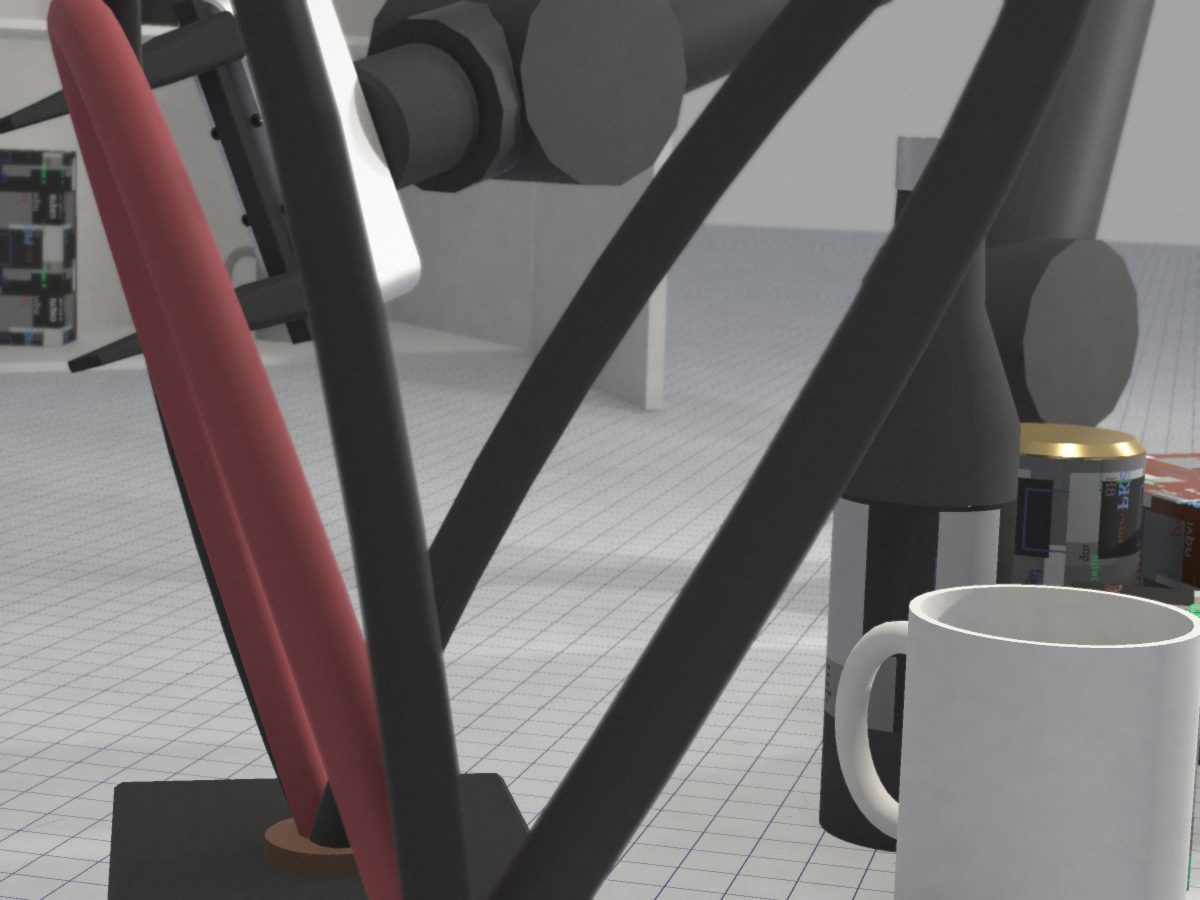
(1) Tell me the distance from the camera to the spot at pixel [1010, 612].
Solution: About 0.682 m
(2) What's the range from the camera to the mug seen at [1033, 744]?
Solution: About 0.608 m
(3) Say the depth of the spot at pixel [286, 306].
Solution: About 0.821 m
(4) how far between the mug seen at [1033, 744] and the spot at pixel [286, 306]
Solution: About 0.340 m
